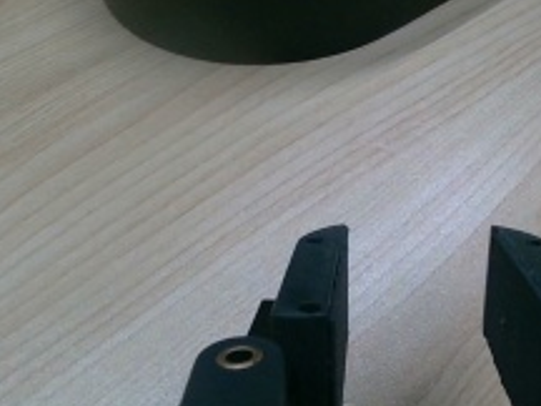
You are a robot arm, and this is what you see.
(1) What is the distance between the camera and the spot at pixel (507, 224)? [inches] No need to be exact.
Solution: It's about 6 in away.
(2) Can you tell if the spot at pixel (449, 231) is closer to the camera than the spot at pixel (51, 66)? Yes or no?
Solution: Yes.
(3) So how far away from us is the spot at pixel (256, 219) in this picture? [inches] No need to be exact.
Solution: Somewhere near 7 in.
(4) which of the spot at pixel (166, 189) and the spot at pixel (454, 244) does the camera see from farther away
Solution: The farther one is the spot at pixel (166, 189).
(5) How far is the spot at pixel (519, 259) located from the spot at pixel (51, 66)? [inches] No need to be exact.
Solution: 8 in or so.
(6) Looking at this photo, what's the depth of the spot at pixel (519, 259)? [inches] No need to be exact.
Solution: Somewhere near 3 in.
